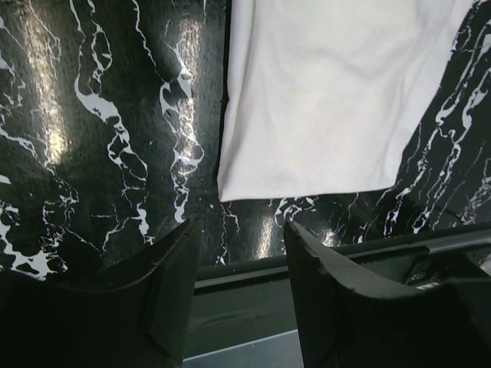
**How far does the camera sit from the white cloth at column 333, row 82?
(1) 103.1 centimeters
(2) 63.4 centimeters
(3) 23.9 centimeters
(4) 38.9 centimeters**
3

**Would a move to the left bring the gripper in line with the white cloth?
(1) Yes
(2) No**
2

